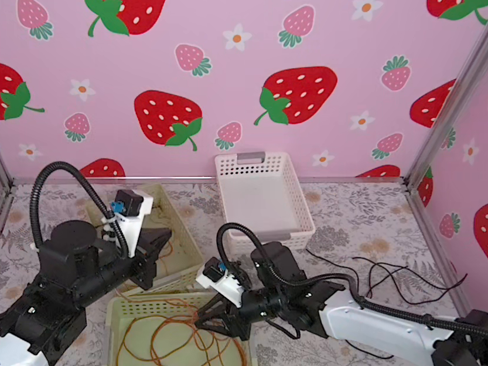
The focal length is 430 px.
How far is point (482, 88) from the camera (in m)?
0.989
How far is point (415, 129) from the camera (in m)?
1.143
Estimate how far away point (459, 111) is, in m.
1.063
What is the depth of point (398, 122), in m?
1.131
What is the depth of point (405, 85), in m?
1.048
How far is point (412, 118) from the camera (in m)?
1.122
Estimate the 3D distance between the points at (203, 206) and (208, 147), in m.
0.167
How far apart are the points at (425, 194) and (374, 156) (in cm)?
18.0
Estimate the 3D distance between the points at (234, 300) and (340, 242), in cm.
47.3
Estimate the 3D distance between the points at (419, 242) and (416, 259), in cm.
6.0
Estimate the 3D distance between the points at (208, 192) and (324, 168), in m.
0.349
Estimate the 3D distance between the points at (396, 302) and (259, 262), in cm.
48.1
